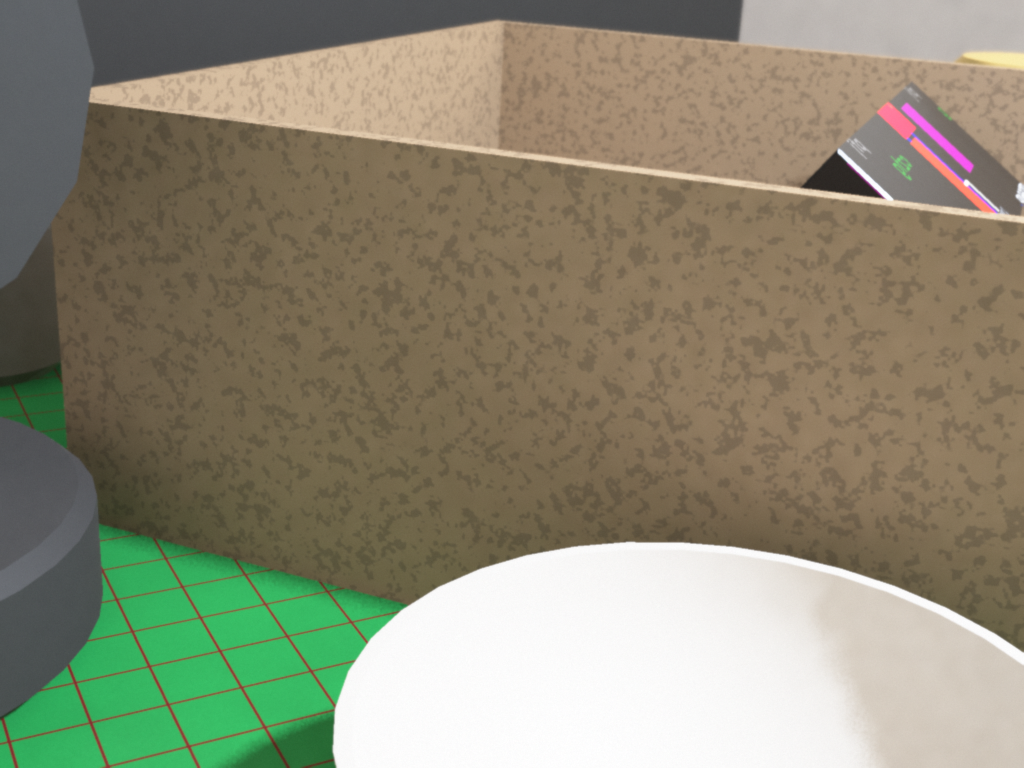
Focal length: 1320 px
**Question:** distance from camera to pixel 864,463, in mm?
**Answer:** 285 millimetres

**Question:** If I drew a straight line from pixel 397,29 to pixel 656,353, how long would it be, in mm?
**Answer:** 603 millimetres

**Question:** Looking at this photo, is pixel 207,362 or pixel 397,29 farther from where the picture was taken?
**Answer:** pixel 397,29

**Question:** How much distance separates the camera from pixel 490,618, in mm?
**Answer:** 269 millimetres

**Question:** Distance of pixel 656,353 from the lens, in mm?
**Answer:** 296 millimetres

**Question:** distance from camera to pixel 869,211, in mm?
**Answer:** 268 millimetres

